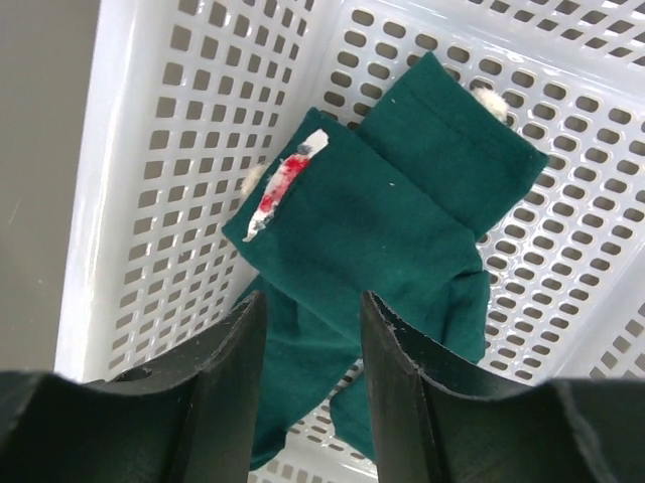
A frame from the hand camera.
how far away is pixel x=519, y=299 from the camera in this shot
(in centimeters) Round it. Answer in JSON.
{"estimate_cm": 21}
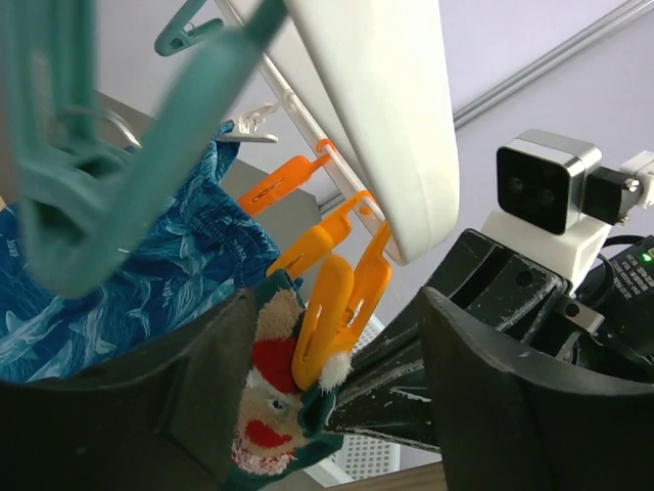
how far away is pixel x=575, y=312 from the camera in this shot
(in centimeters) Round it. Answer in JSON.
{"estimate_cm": 18}
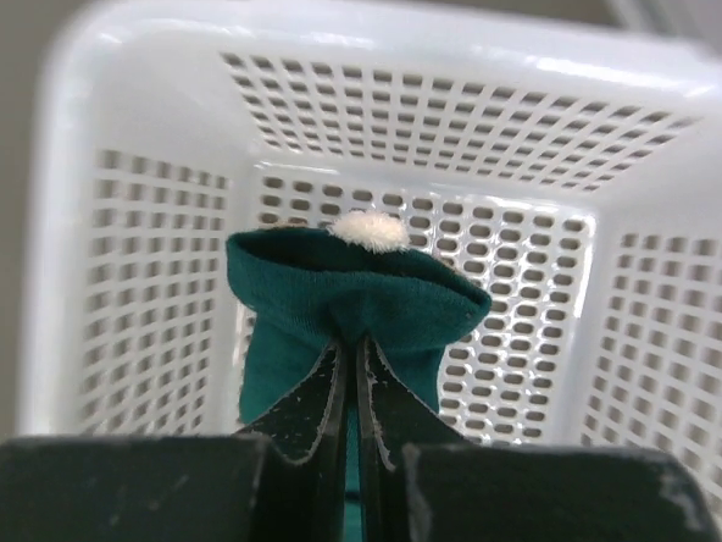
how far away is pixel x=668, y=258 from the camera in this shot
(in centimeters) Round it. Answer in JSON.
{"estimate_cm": 20}
